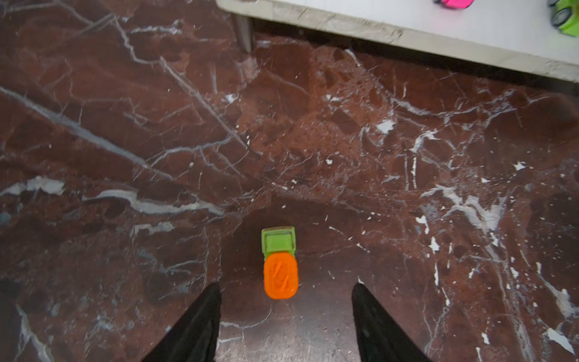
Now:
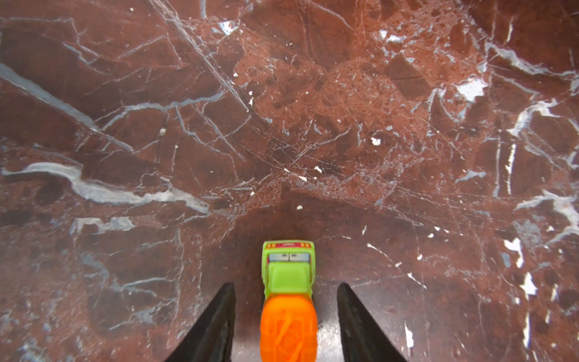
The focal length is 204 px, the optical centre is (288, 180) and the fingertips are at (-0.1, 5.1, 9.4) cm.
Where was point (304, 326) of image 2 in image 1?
[289, 266]
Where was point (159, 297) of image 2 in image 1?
[193, 274]
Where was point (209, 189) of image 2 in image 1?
[224, 199]
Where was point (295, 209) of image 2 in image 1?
[281, 208]
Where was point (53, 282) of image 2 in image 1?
[118, 270]
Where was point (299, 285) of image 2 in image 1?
[285, 246]
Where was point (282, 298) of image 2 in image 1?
[275, 253]
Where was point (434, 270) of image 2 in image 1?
[373, 240]
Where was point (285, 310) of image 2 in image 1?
[278, 258]
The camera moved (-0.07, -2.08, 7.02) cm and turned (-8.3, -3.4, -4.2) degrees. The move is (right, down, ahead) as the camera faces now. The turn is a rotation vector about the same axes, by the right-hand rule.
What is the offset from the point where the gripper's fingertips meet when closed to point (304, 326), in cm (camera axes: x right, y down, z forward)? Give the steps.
Match in image 1: (289, 266)
Lens distortion: small
Without the rotation = (289, 266) rotated by (8.3, 3.4, 4.2) degrees = (296, 233)
Shift in y = 233 - 326 = -93 px
Pixels from centre = 233 - 180 = 53 px
Depth = (focal length * move down - pixels from centre * move ahead) / shift = (204 * (-2.08) - 53 * 7.02) / (-93) = (-424.32 - 372.06) / (-93) = -796.38 / (-93) = 8.6 cm
Right of the camera ≈ 0.7 cm
Down from the camera ≈ 5.8 cm
From the fingertips = (right, down, depth) - fingertips = (0.7, 5.8, 8.6) - (-0.1, 5.1, 9.4) = (0.8, 0.7, -0.8) cm
Is that point where the fingertips would close? yes
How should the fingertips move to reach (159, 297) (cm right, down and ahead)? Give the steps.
Match in image 1: (193, 274)
Lens distortion: small
Without the rotation = (193, 274) rotated by (8.3, 3.4, 4.2) degrees = (207, 232)
Shift in y = 232 - 297 = -65 px
Pixels from centre = 232 - 180 = 52 px
Depth = (focal length * move down - pixels from centre * move ahead) / shift = (204 * (-2.08) - 52 * 7.02) / (-65) = (-424.32 - 365.04) / (-65) = -789.36 / (-65) = 12.1 cm
Right of the camera ≈ -7.7 cm
Down from the camera ≈ 6.5 cm
From the fingertips = (right, down, depth) - fingertips = (-7.7, 6.5, 12.1) - (-0.1, 5.1, 9.4) = (-7.6, 1.4, 2.7) cm
Is that point where the fingertips would close? no
